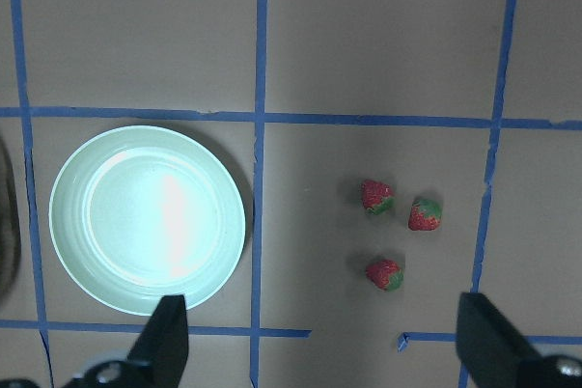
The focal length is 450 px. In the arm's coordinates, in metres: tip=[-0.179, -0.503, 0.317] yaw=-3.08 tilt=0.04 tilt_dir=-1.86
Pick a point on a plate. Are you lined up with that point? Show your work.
Plate: pixel (147, 209)
Going straight down, the gripper lands at: (303, 184)
Gap right in the image ≈ -0.163 m
Gap up in the image ≈ -0.024 m
Image right, in the arm's axes = (cos(yaw), sin(yaw)) = (cos(-3.08), sin(-3.08)) = (-0.998, -0.062)
Image up, in the arm's axes = (-sin(yaw), cos(yaw)) = (0.062, -0.998)
Move = gap right × image right + gap up × image up = -0.163 × (-0.998, -0.062) + (-0.024) × (0.062, -0.998) = (0.161, 0.034) m
Target = tip + move = (-0.179, -0.503) + (0.161, 0.034) = (-0.018, -0.469) m
Length of the move = √(0.161² + 0.034²) = 0.165 m
Lined up (within 0.02 m)? 0.165 ≥ 0.02, so no
